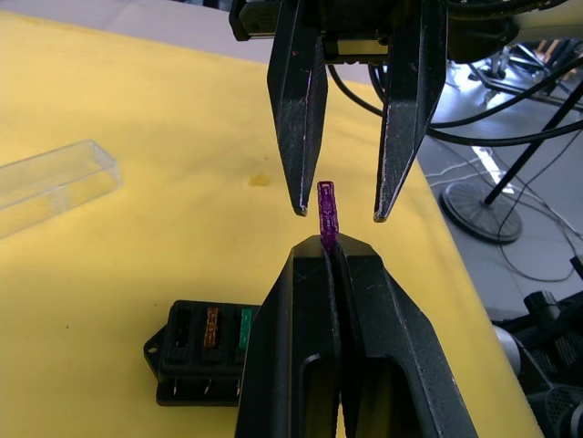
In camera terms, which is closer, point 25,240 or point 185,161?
point 25,240

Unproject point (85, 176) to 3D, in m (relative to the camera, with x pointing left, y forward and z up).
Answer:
(0.147, 0.255, 0.027)

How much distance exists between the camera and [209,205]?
265 mm

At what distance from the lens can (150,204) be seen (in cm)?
25.4

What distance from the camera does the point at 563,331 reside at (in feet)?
2.095

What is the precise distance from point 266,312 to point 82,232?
205mm

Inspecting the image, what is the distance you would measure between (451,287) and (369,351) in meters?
0.234

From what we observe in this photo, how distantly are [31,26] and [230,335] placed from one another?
0.431 meters

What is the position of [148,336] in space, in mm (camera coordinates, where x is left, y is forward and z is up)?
(76, 190, -65)

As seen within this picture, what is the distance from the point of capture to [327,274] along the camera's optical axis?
71 mm

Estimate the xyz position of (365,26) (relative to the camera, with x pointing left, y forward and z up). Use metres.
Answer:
(-0.024, 0.113, 0.059)

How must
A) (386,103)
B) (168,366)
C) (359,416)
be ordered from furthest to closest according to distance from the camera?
(168,366)
(386,103)
(359,416)

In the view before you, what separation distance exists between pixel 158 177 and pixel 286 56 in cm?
19.7

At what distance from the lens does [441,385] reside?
0.057m

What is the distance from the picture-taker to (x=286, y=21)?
110mm

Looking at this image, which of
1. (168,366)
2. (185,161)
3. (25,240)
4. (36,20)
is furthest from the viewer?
(36,20)

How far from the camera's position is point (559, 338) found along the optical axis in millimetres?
647

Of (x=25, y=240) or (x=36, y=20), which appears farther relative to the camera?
(x=36, y=20)

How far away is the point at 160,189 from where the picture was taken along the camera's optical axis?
266mm

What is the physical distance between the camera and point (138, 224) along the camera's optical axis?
0.240m

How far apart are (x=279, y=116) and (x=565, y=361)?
776 mm

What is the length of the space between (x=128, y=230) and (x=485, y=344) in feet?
0.811

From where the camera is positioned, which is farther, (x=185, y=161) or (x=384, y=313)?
(x=185, y=161)
